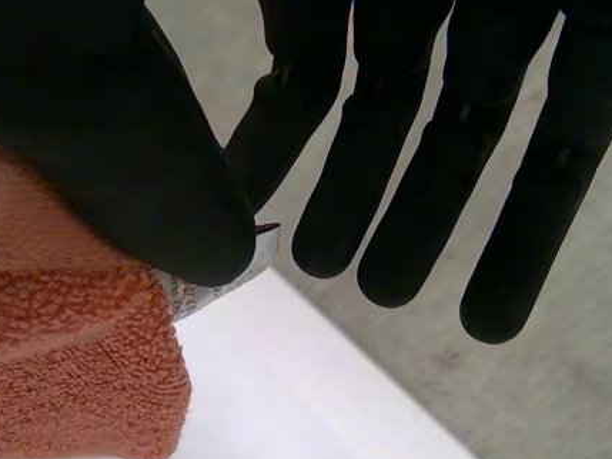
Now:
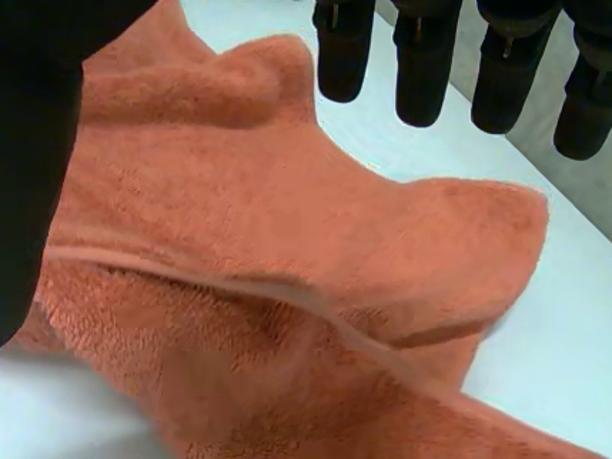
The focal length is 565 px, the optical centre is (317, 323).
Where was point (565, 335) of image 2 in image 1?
out of view
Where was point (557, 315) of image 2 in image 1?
out of view
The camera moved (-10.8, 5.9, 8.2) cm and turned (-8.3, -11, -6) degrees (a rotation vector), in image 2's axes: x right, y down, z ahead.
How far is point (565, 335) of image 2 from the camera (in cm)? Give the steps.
In image 1: out of view, so can't triangulate
Estimated depth ≈ 41.2 cm
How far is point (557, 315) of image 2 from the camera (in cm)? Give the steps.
In image 1: out of view, so can't triangulate
Estimated depth ≈ 42.6 cm
